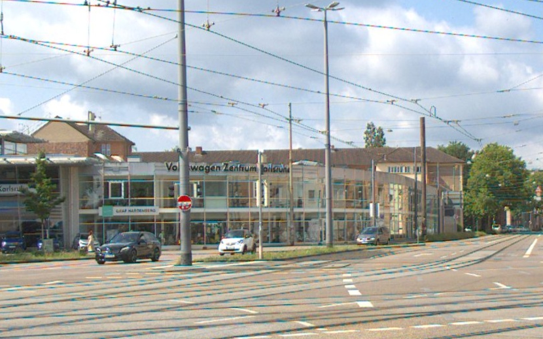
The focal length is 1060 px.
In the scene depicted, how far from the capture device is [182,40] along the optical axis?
42.8 meters

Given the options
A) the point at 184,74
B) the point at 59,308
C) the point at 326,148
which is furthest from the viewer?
the point at 326,148

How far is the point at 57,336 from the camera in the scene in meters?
14.7

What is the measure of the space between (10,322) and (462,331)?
733 centimetres

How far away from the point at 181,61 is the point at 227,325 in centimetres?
2786

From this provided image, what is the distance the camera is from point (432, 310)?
1790 cm

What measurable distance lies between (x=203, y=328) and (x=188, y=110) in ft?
91.5

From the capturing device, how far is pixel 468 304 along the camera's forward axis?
19062 millimetres

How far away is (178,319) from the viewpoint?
688 inches

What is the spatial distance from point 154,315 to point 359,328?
4402mm

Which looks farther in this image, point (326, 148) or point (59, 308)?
point (326, 148)

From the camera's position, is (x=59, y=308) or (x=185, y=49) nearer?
(x=59, y=308)

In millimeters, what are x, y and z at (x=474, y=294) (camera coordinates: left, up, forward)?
(-4270, -2499, 22013)

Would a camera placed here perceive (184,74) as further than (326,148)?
No

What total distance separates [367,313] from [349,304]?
2266 millimetres

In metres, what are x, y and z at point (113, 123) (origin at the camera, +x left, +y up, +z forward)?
(6.45, 1.76, 43.44)

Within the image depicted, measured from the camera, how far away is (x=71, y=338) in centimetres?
1438

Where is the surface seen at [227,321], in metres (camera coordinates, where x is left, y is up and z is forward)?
(0.68, -2.28, 16.59)

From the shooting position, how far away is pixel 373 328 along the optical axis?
15037 mm

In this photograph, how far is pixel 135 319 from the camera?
57.5 ft

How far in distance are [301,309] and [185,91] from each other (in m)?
25.2

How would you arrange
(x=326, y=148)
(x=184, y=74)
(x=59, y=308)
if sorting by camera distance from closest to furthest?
(x=59, y=308) < (x=184, y=74) < (x=326, y=148)

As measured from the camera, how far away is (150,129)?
43.0 metres
